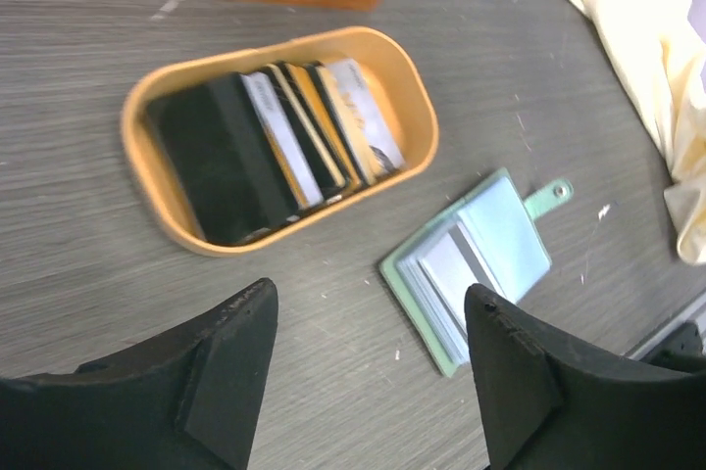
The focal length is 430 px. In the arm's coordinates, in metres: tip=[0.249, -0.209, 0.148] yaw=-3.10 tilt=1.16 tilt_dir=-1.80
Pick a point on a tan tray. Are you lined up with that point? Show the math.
Tan tray: at (360, 43)
Going straight down, the gripper lands at: (259, 305)
Gap right in the picture ≈ 0.047 m
Gap up in the picture ≈ 0.175 m
Picture right, in the arm's axes = (cos(yaw), sin(yaw)) = (cos(-3.10), sin(-3.10)) = (-0.999, -0.042)
Picture up, in the arm's axes = (-sin(yaw), cos(yaw)) = (0.042, -0.999)
Move = gap right × picture right + gap up × picture up = 0.047 × (-0.999, -0.042) + 0.175 × (0.042, -0.999) = (-0.040, -0.177) m
Target = tip + move = (0.249, -0.209) + (-0.040, -0.177) = (0.209, -0.386) m
Distance to move = √((-0.040)² + (-0.177)²) = 0.181 m
Lined up (within 0.02 m)? 0.181 ≥ 0.02, so no
